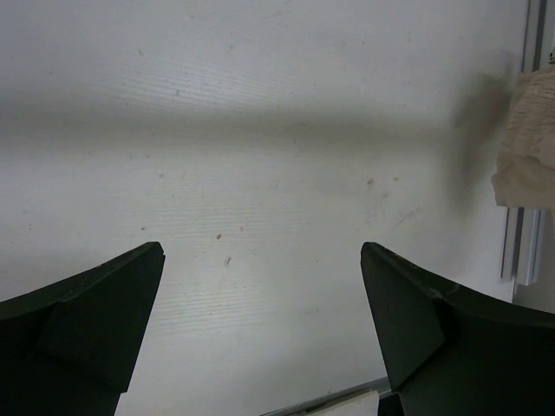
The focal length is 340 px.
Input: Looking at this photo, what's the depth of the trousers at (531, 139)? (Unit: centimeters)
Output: 43.0
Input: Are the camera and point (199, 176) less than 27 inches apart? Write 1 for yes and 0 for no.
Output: 1
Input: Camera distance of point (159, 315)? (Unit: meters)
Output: 0.313
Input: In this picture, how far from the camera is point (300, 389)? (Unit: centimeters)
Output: 40.4
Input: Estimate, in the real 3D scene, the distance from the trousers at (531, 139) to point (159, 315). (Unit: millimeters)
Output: 487
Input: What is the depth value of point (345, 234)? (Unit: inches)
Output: 16.0
